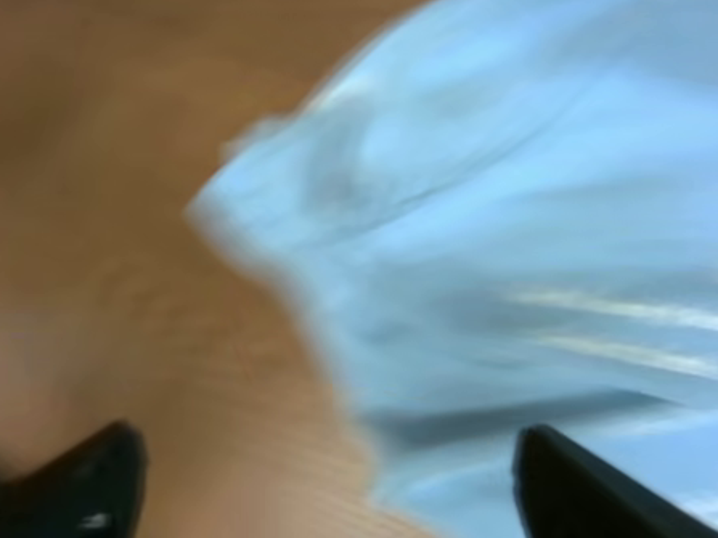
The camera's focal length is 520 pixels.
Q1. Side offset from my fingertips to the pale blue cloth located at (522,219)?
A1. 9.8 cm right

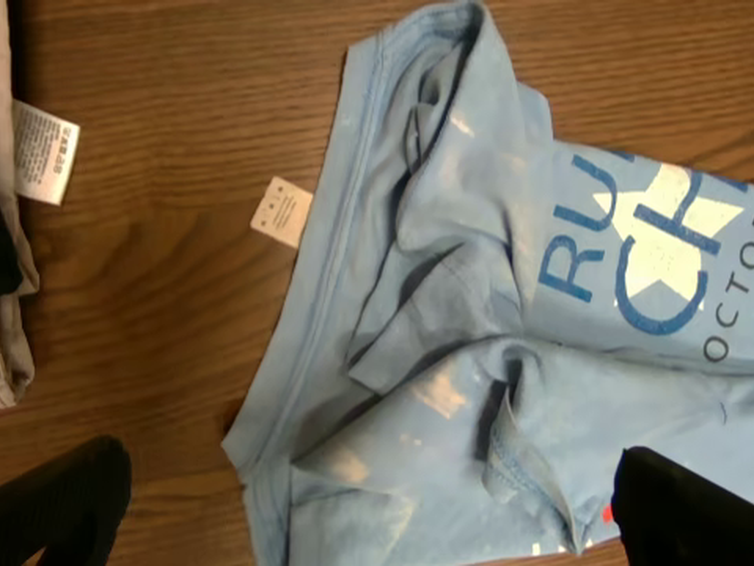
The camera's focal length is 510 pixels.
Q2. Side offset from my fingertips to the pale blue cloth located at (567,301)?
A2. 9.9 cm right

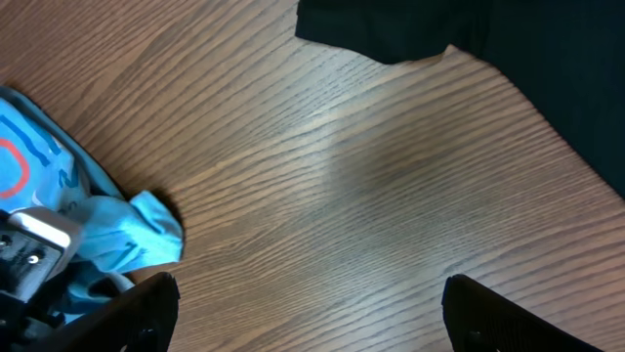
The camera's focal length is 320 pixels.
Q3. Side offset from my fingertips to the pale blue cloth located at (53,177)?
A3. 24.6 cm left

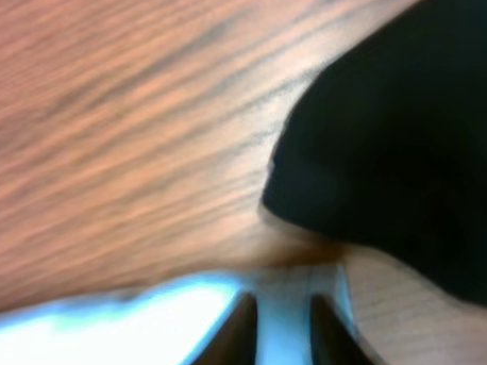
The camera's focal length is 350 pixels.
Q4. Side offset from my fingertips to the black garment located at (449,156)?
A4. 4.6 cm right

